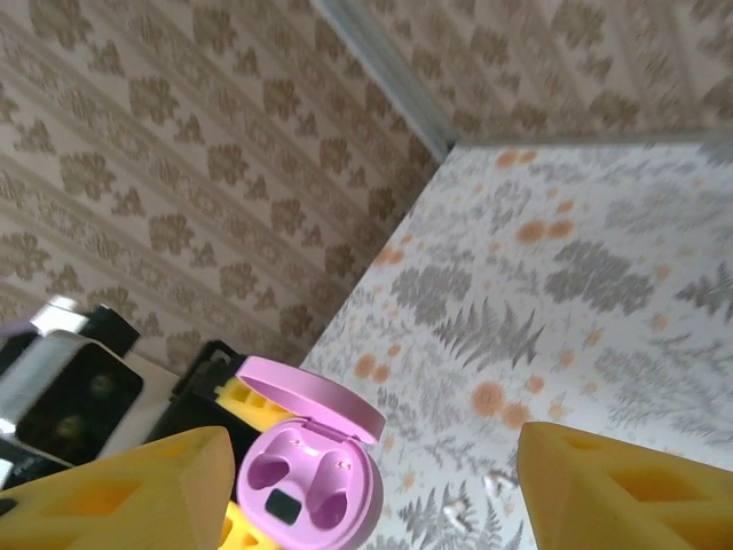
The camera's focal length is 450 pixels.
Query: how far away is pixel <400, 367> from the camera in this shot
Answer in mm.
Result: 626 millimeters.
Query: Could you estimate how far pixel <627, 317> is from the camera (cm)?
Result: 45.7 centimeters.
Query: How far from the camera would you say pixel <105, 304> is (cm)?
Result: 66.7 centimeters.
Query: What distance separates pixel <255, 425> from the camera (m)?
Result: 0.205 meters.
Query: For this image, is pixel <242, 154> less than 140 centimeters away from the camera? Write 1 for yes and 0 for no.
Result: 1
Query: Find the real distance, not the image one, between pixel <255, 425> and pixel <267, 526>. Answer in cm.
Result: 5.9 centimeters.
